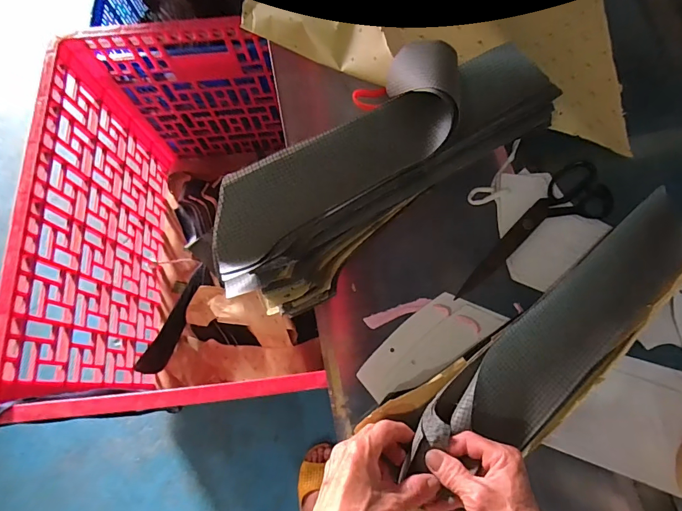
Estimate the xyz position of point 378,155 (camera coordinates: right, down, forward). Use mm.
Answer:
(48, -123, 479)

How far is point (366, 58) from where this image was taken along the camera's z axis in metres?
0.549

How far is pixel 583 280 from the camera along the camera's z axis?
0.435 m

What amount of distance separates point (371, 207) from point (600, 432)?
38.3cm

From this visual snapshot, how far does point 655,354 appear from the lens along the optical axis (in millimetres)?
458

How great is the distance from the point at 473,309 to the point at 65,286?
77.6 cm

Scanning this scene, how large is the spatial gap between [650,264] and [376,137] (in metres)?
0.360

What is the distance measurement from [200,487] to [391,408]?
0.875 metres

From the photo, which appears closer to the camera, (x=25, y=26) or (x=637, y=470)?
(x=637, y=470)

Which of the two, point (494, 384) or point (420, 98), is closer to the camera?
point (494, 384)

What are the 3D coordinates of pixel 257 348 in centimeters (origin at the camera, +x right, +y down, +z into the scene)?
(-20.9, 24.0, 104.0)

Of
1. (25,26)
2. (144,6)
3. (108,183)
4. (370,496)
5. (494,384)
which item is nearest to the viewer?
(370,496)

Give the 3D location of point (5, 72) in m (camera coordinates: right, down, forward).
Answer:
(-1.118, -0.618, 1.435)

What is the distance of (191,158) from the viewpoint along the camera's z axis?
1258 millimetres

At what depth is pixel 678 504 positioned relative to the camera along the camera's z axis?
410mm

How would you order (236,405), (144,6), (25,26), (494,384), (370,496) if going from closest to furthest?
(370,496)
(494,384)
(236,405)
(144,6)
(25,26)

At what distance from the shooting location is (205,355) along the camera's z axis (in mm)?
1088

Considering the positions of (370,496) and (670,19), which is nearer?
(370,496)

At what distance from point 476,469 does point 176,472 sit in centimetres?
95.5

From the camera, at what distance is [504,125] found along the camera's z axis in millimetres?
494

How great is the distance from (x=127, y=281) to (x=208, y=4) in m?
0.802

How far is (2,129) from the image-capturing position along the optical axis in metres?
1.381

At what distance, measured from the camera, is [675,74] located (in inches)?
61.11
